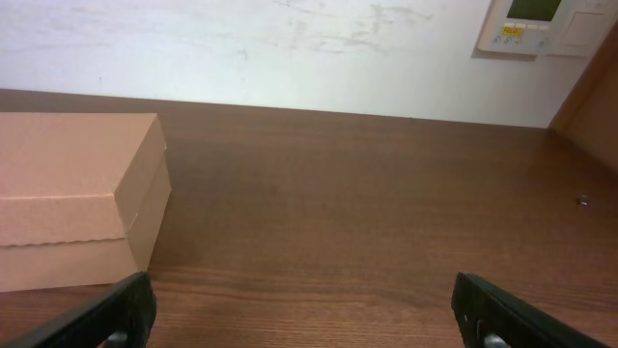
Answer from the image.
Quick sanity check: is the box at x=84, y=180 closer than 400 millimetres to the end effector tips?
Yes
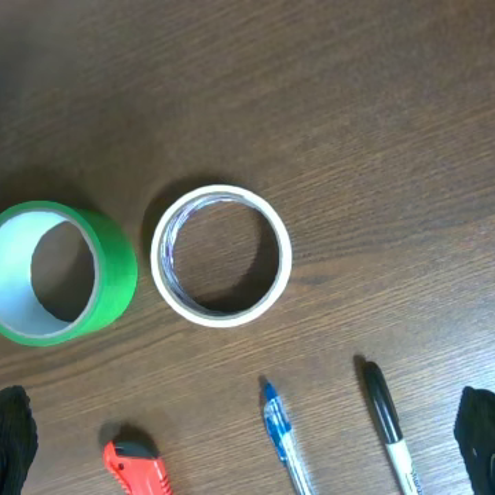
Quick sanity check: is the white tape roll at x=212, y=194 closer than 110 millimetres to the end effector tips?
No
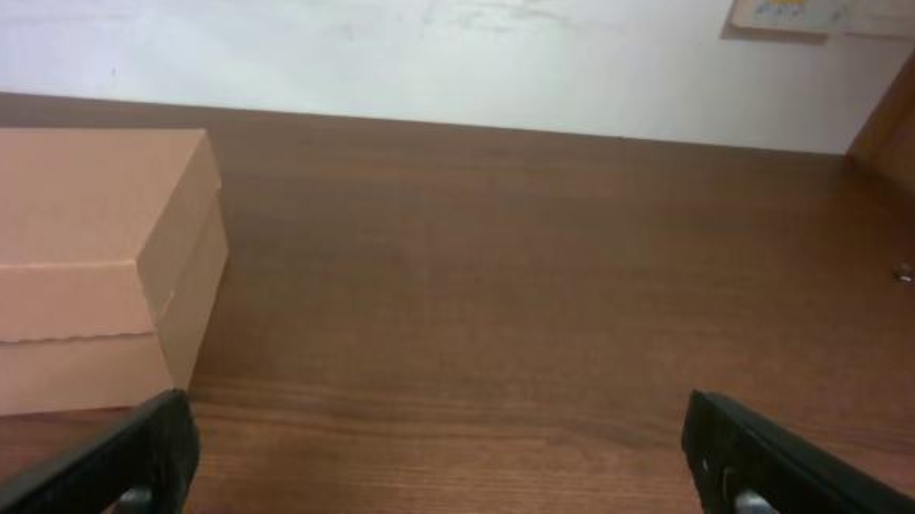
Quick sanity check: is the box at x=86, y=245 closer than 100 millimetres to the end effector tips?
No
